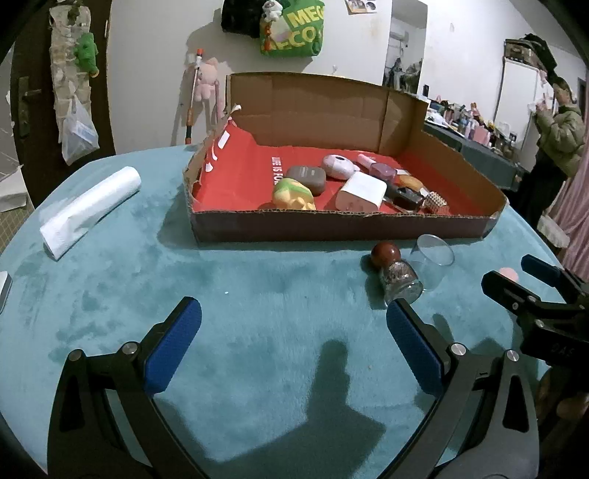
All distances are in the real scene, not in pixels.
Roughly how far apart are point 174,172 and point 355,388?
33.7 cm

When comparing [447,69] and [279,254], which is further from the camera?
[447,69]

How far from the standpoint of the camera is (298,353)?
124 millimetres

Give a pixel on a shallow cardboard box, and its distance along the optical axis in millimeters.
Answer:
(331,228), 186 millimeters

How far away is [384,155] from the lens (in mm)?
410

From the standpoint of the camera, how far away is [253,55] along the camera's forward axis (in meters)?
0.94

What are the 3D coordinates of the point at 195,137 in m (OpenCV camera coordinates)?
(-0.582, -0.584, 1.188)

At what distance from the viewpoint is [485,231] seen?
222 millimetres

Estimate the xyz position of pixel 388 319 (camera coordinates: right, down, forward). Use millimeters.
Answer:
(50, 44, 105)

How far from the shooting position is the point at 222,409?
3.59 inches

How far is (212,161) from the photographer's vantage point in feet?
0.78

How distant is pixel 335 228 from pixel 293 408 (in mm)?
138

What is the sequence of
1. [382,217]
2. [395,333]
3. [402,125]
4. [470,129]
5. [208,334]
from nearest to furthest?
[395,333]
[208,334]
[382,217]
[402,125]
[470,129]

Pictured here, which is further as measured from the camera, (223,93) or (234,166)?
(223,93)

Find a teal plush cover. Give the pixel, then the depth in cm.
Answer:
(258, 295), 15.4 cm

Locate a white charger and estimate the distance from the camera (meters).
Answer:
(363,192), 0.225 meters

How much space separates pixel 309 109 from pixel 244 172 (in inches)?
7.22

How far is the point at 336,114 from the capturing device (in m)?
0.36

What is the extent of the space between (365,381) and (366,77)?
4.947ft

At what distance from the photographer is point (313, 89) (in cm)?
32.8

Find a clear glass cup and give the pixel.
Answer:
(431, 260)

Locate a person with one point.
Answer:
(556,129)

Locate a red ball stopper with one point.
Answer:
(386, 254)
